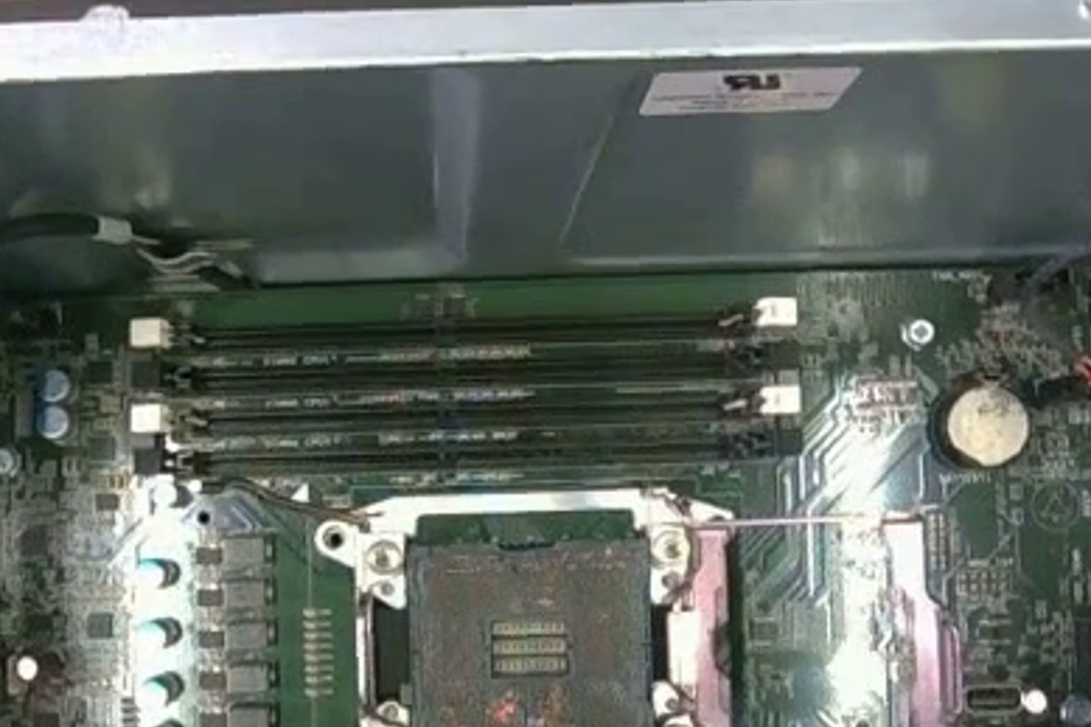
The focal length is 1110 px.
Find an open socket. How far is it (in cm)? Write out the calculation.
Pixel: (525, 647)
Edges: (356, 637), (724, 628)
Apparent span = √((724 - 356)² + (637 - 628)²) = 368 px
Physical span ≈ 8.9 cm
Distance = focal length · physical span / apparent span = 1110 · 8.9 / 368 = 26.8 cm
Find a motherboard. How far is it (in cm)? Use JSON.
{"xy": [43, 618], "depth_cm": 27.7}
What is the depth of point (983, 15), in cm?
12.9
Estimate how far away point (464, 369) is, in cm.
27.6
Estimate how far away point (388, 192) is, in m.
0.21
